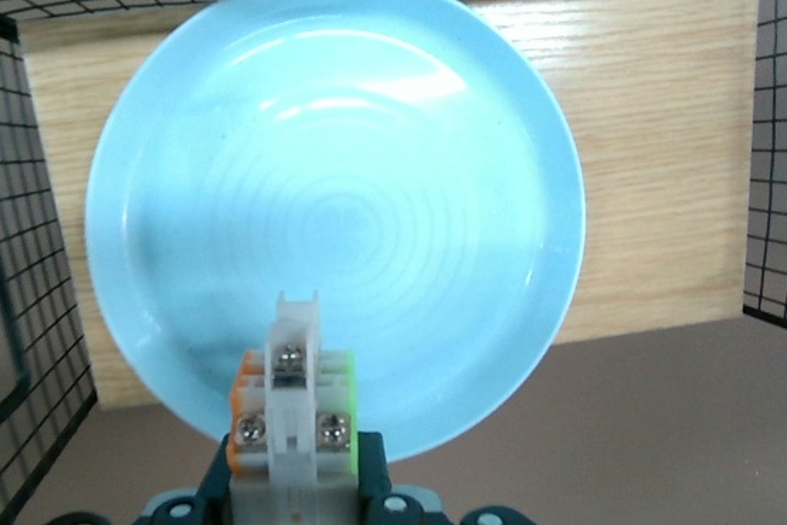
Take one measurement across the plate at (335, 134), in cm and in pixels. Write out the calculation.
Real size ≈ 19.0 cm
Edges: (90, 181), (583, 241)
Apparent size = sqrt((583 - 90)^2 + (241 - 181)^2) = 497 px
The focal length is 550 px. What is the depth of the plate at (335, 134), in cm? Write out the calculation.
Distance = focal length * real size / apparent size = 550 * 19.0 / 497 = 21.0 cm
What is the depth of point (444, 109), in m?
0.218
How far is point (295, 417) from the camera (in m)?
0.130
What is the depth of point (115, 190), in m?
0.198
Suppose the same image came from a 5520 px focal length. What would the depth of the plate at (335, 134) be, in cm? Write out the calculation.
Distance = focal length * real size / apparent size = 5520 * 19.0 / 497 = 211.0 cm
